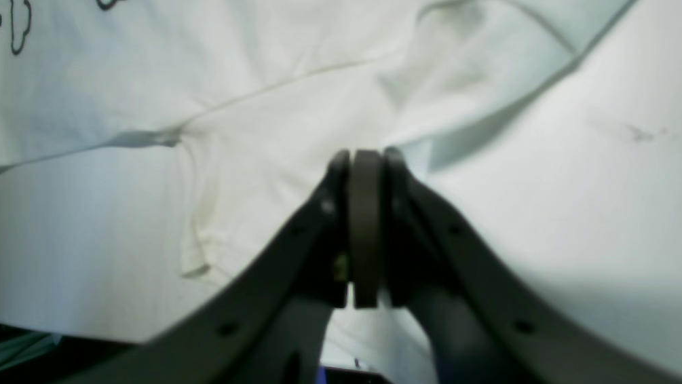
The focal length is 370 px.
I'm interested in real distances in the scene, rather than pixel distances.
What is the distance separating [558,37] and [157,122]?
197 millimetres

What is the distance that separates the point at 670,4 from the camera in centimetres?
10.5

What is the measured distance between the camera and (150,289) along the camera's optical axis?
0.763ft

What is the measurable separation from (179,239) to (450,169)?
0.16m

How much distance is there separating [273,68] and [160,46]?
0.08m

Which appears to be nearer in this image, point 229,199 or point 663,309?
point 663,309

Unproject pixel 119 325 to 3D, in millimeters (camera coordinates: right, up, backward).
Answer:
(-139, -85, -248)

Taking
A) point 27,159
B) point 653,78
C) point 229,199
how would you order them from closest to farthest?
1. point 653,78
2. point 229,199
3. point 27,159

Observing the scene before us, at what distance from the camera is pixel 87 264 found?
0.870ft

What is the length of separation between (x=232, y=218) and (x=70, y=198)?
6.12 inches

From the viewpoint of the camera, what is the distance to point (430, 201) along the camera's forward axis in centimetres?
9.2

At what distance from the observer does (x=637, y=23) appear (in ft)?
0.36

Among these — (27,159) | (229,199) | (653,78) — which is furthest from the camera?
(27,159)

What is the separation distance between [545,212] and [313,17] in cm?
12.5

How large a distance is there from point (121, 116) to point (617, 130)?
0.25 m

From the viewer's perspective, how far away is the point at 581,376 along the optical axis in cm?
4.6

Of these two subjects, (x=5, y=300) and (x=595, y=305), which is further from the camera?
(x=5, y=300)

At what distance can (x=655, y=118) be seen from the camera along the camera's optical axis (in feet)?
0.35

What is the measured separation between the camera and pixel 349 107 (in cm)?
14.7

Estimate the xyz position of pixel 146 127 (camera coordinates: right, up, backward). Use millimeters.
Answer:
(-108, 36, -219)

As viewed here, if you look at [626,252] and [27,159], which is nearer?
[626,252]

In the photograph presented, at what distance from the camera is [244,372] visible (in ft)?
0.18

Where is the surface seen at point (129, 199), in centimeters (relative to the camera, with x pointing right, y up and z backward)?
(-12.7, -0.4, -23.9)
